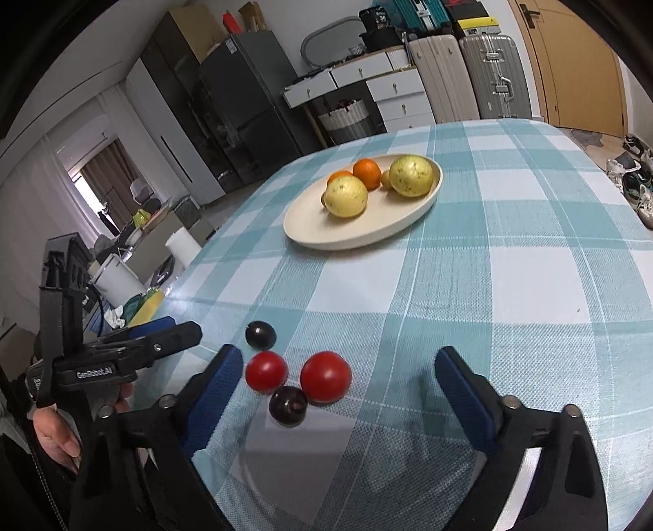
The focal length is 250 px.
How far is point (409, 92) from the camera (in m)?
1.331
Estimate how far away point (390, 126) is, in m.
1.617
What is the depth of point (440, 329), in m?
0.176
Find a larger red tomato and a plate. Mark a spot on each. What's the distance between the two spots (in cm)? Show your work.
Larger red tomato: at (325, 378), depth ≈ 16.0 cm
Plate: at (309, 224), depth ≈ 35.1 cm
Difference in the image plane ≈ 15.2 cm
Depth difference = 35.1 − 16.0 = 19.1 cm
Straight-line distance = √(difference in the image plane² + depth difference²) = √(15.2² + 19.1²) = 24.4 cm
